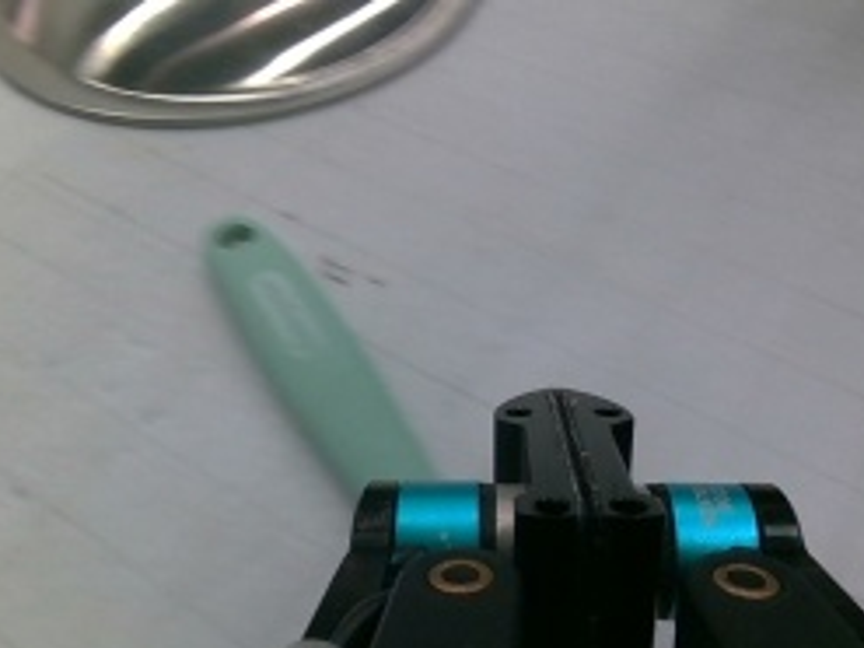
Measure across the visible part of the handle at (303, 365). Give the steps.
True size ~ 1.9 cm
Edge pixels: (269, 388), (351, 334)
Size in pixels = sqrt((351 - 269)**2 + (388 - 334)**2) = 98 px
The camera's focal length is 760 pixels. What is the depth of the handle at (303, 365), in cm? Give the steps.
Depth = focal length * true size / size in pixels = 760 * 1.9 / 98 = 14.7 cm
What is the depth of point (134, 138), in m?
0.19
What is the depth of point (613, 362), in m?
0.15
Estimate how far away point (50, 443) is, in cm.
14.0
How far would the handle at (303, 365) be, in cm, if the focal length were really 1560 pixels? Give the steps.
Depth = focal length * true size / size in pixels = 1560 * 1.9 / 98 = 30.2 cm
